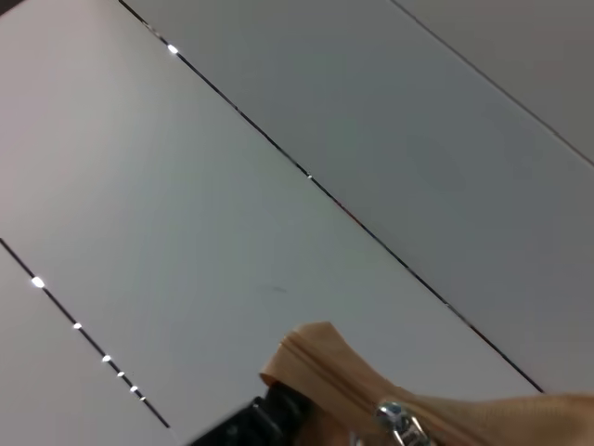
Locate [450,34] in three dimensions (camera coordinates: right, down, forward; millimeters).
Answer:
(134, -173, 516)

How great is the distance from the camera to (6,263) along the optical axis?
2.763 feet

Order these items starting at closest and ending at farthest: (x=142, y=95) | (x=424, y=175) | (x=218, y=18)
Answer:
1. (x=424, y=175)
2. (x=218, y=18)
3. (x=142, y=95)

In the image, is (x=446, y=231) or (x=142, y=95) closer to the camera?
(x=446, y=231)

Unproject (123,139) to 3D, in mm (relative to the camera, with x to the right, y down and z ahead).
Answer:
(-295, -139, 929)

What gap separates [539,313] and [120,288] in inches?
23.02

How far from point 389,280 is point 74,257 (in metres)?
0.482

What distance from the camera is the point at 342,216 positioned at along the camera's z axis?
91.0 centimetres

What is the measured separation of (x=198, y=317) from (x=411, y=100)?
1.458 feet

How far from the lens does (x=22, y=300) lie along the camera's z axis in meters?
0.825

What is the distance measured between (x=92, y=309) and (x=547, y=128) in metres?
0.651

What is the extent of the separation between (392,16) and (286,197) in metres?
0.409

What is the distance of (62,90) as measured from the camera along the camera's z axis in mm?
951

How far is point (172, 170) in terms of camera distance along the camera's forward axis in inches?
36.05

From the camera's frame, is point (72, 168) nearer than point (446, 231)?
No

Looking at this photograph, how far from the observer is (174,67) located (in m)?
0.984

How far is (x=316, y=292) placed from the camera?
2.831ft

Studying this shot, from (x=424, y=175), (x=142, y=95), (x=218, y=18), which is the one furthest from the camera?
(x=142, y=95)

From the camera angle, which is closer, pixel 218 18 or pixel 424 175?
pixel 424 175

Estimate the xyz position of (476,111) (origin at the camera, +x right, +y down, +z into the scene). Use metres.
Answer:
(0.171, -0.111, 0.558)

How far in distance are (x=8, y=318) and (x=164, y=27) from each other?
0.523 m

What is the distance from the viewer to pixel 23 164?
2.949 feet

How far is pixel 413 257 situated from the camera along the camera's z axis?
0.854 metres
